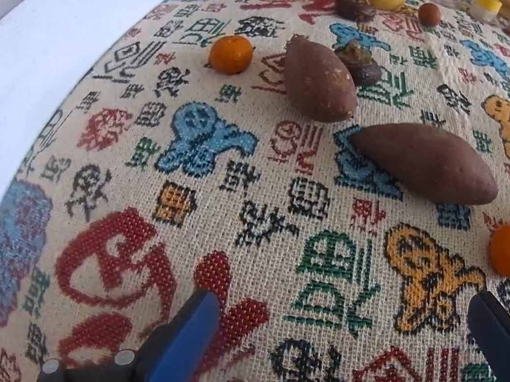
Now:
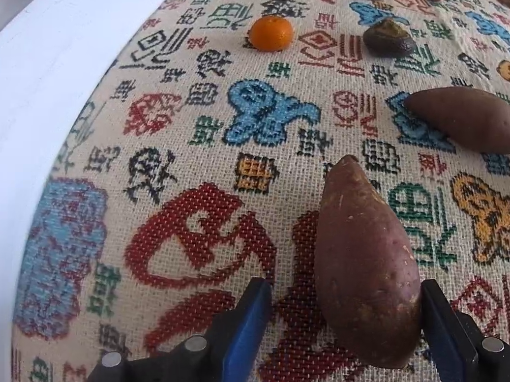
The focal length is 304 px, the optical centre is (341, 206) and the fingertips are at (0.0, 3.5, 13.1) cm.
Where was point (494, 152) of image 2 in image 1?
[451, 202]
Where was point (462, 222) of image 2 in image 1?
[389, 282]
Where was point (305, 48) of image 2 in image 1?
[264, 72]
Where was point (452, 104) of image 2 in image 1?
[402, 144]
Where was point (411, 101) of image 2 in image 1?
[358, 136]
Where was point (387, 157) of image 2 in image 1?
[315, 199]
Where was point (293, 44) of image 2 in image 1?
[253, 66]
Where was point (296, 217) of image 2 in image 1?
[202, 255]
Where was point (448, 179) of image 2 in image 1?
[384, 230]
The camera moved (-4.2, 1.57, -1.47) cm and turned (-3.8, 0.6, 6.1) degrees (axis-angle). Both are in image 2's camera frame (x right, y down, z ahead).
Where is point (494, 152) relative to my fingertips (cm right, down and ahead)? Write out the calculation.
In image 1: (451, 202)
Lens distortion: too large to triangulate
Depth ≈ 17.7 cm
Right of the camera ≈ 9.8 cm
Down from the camera ≈ -3.5 cm
Offset = (right, down, depth) - fingertips = (9.8, -3.5, 17.7) - (0.0, 3.5, 13.1) = (9.8, -7.0, 4.6) cm
Between the fingers? no
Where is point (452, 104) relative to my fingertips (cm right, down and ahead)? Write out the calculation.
In image 1: (402, 144)
Lens distortion: too large to triangulate
Depth ≈ 16.9 cm
Right of the camera ≈ 6.8 cm
Down from the camera ≈ -6.2 cm
Offset = (right, down, depth) - fingertips = (6.8, -6.2, 16.9) - (0.0, 3.5, 13.1) = (6.8, -9.7, 3.8) cm
Between the fingers? no
